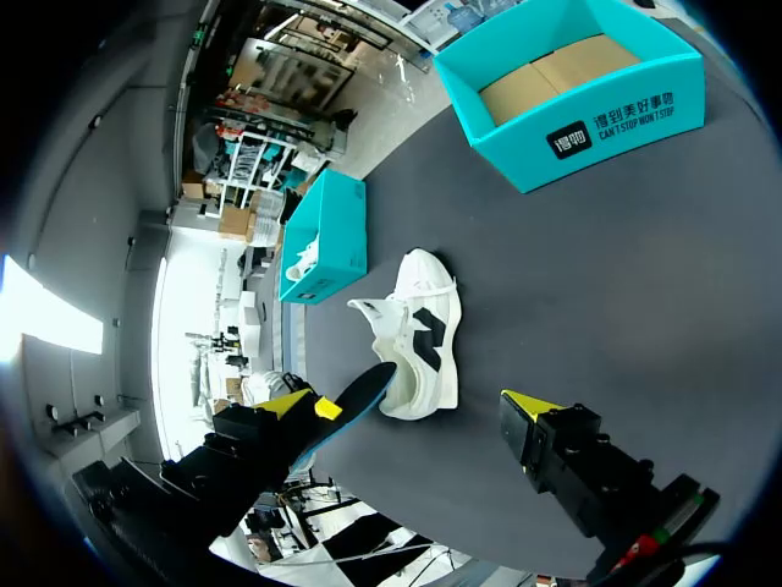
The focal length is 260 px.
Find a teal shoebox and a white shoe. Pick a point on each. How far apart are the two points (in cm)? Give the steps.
Teal shoebox: pixel (330, 214), depth: about 60.3 cm
White shoe: pixel (413, 323), depth: about 38.8 cm
Offset across the image: about 32.5 cm
Depth offset = 60.3 - 38.8 = 21.5 cm
Straight-line distance = sqrt(offset across the image^2 + depth offset^2) = sqrt(32.5^2 + 21.5^2) = 39.0 cm
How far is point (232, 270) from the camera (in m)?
3.82
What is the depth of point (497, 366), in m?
0.36
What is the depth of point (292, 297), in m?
0.78
